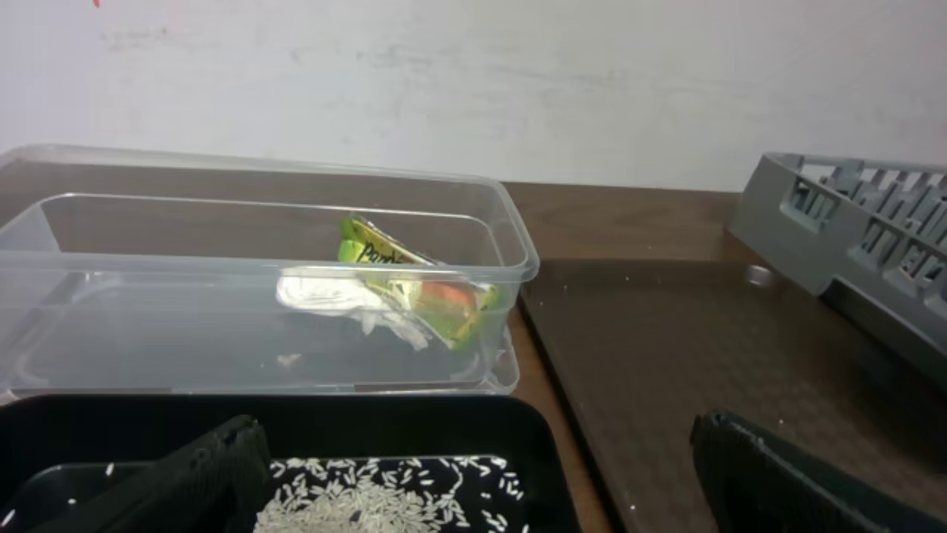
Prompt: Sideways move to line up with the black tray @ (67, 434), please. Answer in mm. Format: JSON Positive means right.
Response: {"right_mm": -200}

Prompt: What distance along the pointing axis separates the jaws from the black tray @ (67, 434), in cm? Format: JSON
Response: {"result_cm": 10.2}

